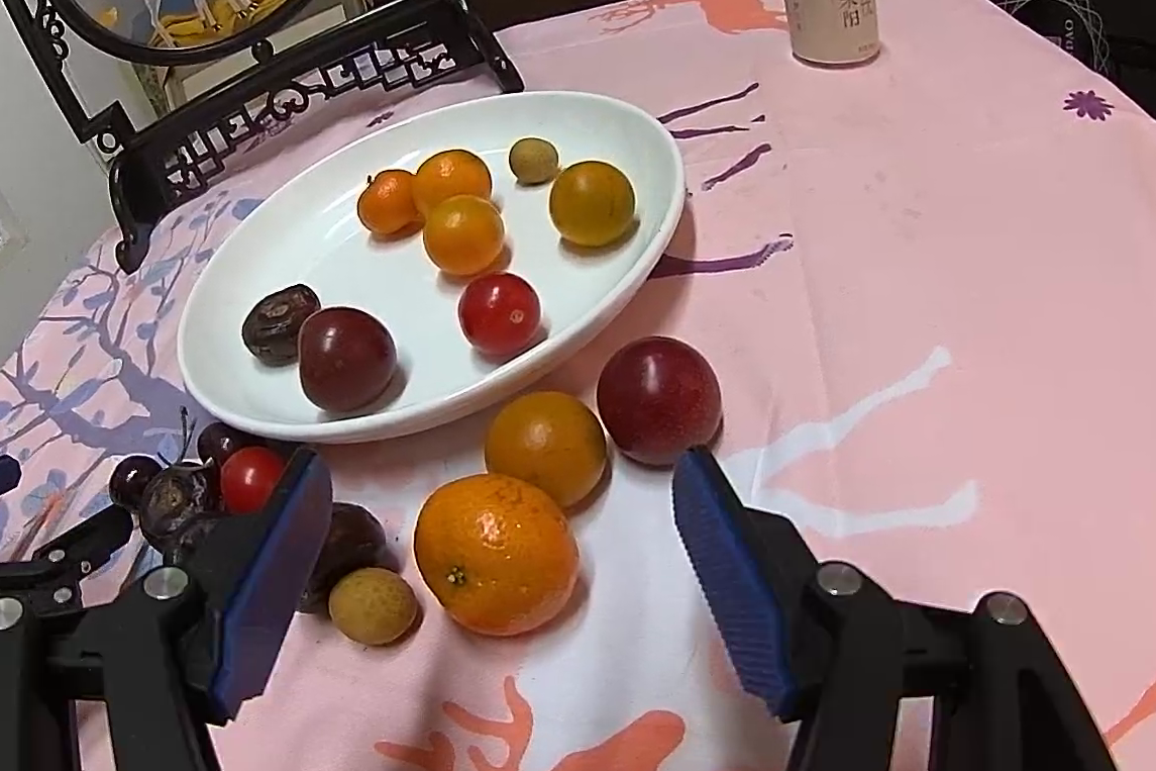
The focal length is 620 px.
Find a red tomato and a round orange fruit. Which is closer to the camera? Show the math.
Red tomato: pixel (501, 315), depth ≈ 21.8 cm
Round orange fruit: pixel (450, 174), depth ≈ 29.5 cm
Depths: 21.8 < 29.5
Answer: red tomato
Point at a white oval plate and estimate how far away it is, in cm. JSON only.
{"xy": [304, 233], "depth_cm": 35.8}
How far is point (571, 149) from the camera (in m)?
0.329
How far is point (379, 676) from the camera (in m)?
0.155
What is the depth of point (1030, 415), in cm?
13.6
